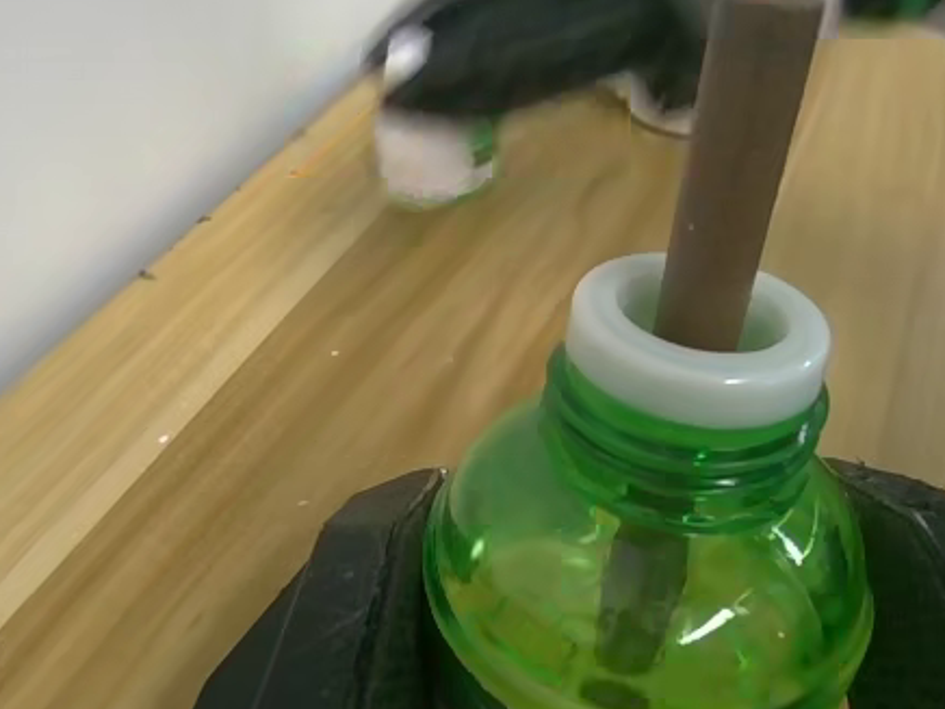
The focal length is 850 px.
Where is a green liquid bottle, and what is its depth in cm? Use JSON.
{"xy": [644, 638], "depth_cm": 7.0}
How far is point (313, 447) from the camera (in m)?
0.304
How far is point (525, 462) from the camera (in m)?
0.076
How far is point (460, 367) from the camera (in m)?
0.337
